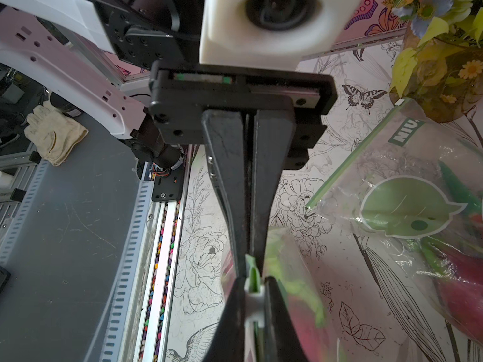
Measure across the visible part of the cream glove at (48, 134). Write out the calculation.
Real span ≈ 12.0 cm
Edges: (37, 148), (64, 116)
Apparent span = √((64 - 37)² + (148 - 116)²) = 42 px
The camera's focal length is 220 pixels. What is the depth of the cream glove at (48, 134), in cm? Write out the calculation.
Depth = focal length × real span / apparent span = 220 × 12.0 / 42 = 62.9 cm
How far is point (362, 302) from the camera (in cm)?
33.7
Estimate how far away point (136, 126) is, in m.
0.394
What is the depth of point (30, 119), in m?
0.710
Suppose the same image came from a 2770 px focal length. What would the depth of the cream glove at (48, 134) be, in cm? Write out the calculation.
Depth = focal length × real span / apparent span = 2770 × 12.0 / 42 = 791.4 cm
